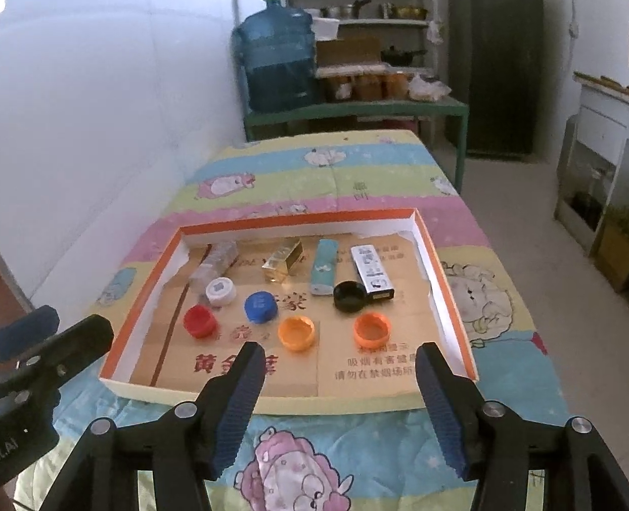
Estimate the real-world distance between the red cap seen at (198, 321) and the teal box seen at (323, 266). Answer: around 0.13 metres
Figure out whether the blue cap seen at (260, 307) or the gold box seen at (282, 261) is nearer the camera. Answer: the blue cap
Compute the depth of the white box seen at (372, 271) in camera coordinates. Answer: around 0.30 metres
